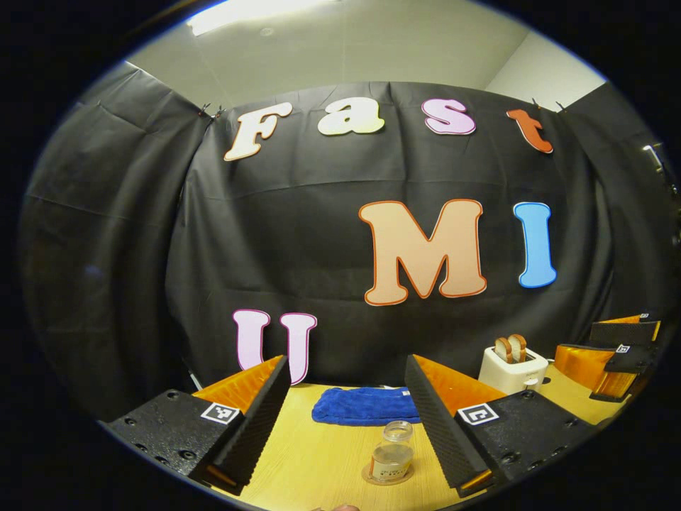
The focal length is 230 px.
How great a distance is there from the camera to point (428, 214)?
567 millimetres

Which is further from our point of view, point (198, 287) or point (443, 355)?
point (198, 287)

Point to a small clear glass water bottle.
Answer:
(392, 458)

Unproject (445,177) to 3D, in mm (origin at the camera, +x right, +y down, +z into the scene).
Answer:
(302, -258, 571)

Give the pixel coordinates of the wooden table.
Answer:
(316, 461)

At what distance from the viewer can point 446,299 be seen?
0.550m

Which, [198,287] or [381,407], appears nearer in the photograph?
[381,407]

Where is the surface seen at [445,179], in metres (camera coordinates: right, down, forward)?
(0.301, -0.252, 0.571)

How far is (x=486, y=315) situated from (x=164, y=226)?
3.767 feet

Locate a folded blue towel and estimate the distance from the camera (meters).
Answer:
(365, 406), 0.451 meters

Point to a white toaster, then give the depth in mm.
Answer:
(513, 367), 319 mm

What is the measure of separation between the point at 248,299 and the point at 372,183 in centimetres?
55.1

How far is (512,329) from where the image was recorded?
50.2 cm

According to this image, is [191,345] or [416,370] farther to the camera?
[191,345]

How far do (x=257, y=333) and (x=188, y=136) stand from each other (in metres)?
0.942

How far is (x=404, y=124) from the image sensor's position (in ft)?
1.972

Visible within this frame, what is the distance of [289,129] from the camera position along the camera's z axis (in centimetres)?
67.5

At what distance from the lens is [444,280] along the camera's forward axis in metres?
0.546

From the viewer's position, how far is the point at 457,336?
0.547 meters

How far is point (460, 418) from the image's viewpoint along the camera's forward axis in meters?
0.058

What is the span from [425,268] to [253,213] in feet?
1.786
